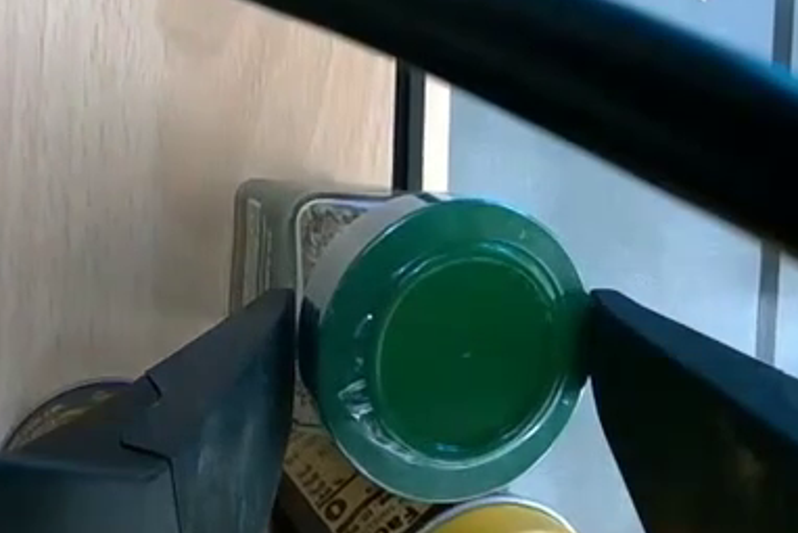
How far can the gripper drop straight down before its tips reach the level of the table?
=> 97 millimeters.
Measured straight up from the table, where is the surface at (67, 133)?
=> 0 millimeters.
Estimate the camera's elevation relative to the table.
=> 189 millimeters.
